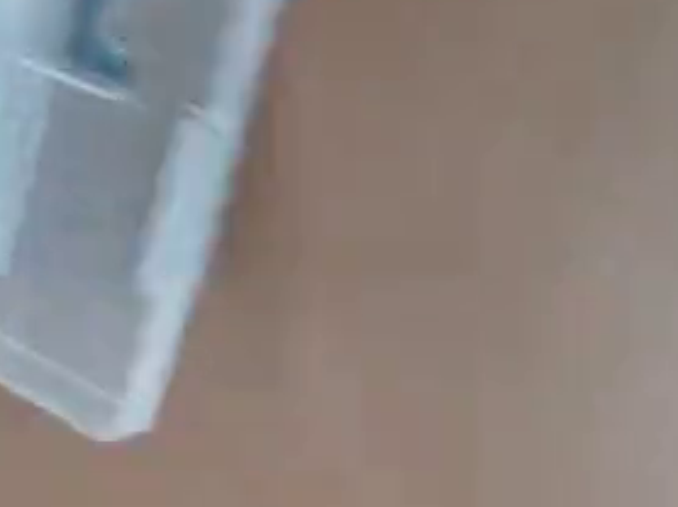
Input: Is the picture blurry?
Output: Yes, it is quite blurry.
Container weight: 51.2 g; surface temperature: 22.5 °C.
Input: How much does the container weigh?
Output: 51.2 g
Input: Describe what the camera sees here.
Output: A pale, see-through container with raised edges lies at the left, running out of the picture. The rest of the view is a plain brownish surface. The whole picture is blurry.
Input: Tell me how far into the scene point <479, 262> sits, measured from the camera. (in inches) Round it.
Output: 16 inches
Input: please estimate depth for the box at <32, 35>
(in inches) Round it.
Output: 13 inches
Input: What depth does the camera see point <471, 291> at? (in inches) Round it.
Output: 16 inches
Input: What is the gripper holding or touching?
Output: Nothing that can be seen; no gripper is in view.
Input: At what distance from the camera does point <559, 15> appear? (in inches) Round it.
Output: 15 inches
